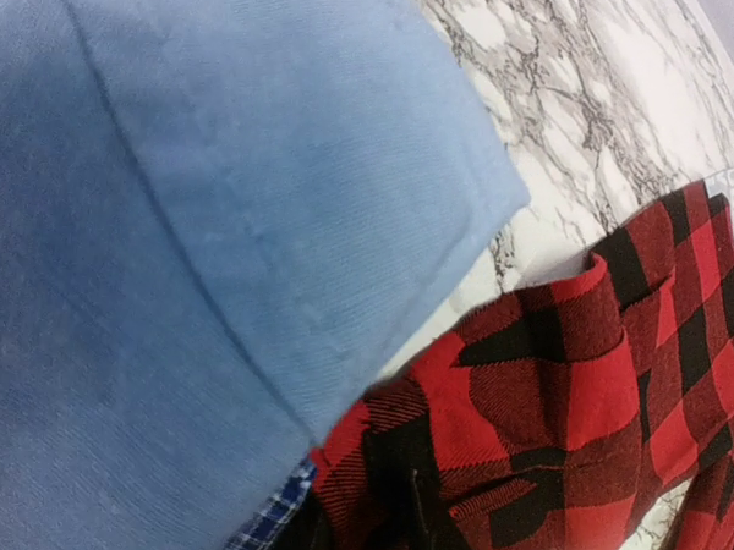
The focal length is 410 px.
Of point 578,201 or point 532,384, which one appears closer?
point 532,384

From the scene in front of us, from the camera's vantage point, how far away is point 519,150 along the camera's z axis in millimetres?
131

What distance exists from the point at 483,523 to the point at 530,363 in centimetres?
5.3

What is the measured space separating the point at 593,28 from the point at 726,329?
0.624 feet

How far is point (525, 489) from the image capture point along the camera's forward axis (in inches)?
4.49

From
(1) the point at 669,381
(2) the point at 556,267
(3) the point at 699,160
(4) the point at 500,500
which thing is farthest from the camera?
(3) the point at 699,160

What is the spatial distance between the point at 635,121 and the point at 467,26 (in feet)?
0.336

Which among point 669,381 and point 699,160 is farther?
point 699,160

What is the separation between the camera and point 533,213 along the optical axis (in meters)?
0.131

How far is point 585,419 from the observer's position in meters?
0.114

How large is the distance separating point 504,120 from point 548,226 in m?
0.040

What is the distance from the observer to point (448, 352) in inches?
4.38

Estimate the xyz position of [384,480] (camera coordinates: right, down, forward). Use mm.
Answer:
(5, 54, 99)

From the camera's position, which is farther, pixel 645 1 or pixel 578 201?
pixel 645 1

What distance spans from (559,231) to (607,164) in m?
0.048

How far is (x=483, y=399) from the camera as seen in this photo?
11.1 cm

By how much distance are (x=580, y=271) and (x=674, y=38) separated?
9.00 inches

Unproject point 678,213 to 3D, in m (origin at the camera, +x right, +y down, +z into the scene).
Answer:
(0.158, -0.032, 0.167)

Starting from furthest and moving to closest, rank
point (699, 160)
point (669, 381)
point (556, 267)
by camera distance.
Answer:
point (699, 160) → point (669, 381) → point (556, 267)

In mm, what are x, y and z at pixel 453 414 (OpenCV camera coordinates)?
(24, 39, 108)

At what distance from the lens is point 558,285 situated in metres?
0.114

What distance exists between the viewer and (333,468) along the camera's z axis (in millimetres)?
93

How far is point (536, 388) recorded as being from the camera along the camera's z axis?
0.116m
